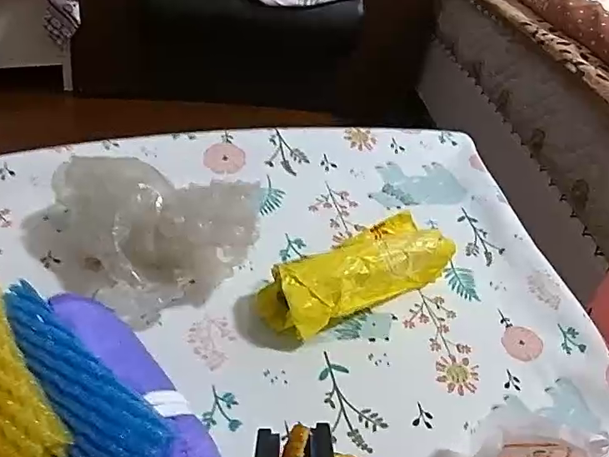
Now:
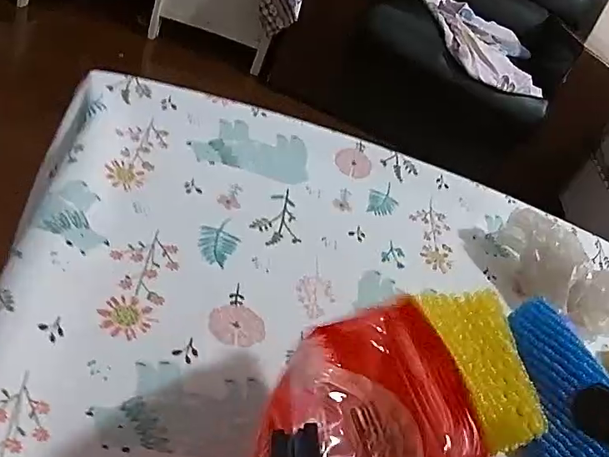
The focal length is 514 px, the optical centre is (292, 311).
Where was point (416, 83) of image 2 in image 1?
[218, 34]
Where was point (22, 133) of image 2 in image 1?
out of view
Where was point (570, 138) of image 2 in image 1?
[396, 26]
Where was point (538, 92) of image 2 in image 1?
out of view
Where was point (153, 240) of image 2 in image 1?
out of view
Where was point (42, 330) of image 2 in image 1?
out of view
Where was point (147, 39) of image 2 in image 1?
out of view
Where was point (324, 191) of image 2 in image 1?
out of view
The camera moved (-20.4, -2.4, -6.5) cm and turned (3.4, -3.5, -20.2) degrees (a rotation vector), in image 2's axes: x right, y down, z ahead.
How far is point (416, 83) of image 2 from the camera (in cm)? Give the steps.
Match in image 1: (218, 34)
Lens distortion: too large to triangulate
Depth by eye ≈ 121.5 cm
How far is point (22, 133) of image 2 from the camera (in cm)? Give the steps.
Match in image 1: out of view, so can't triangulate
Depth by eye ≈ 95.1 cm
